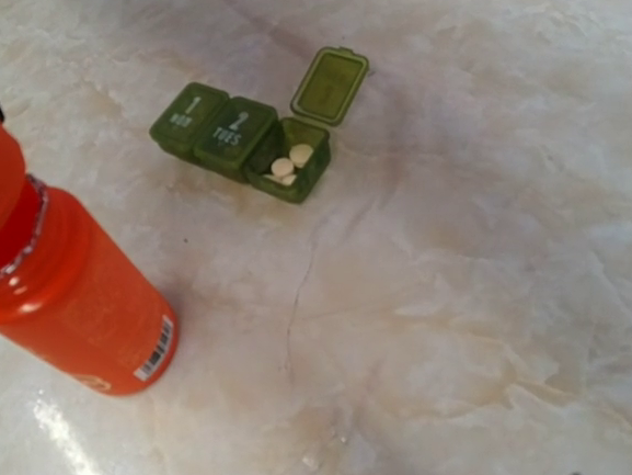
Who is nearer to the camera, the spot at pixel 158,456 or the spot at pixel 286,155? It's the spot at pixel 158,456.
depth of the spot at pixel 381,71 30.6 centimetres, roughly.
From where this photo was taken, how far away is the spot at pixel 371,310? Looks like 23.7 centimetres.
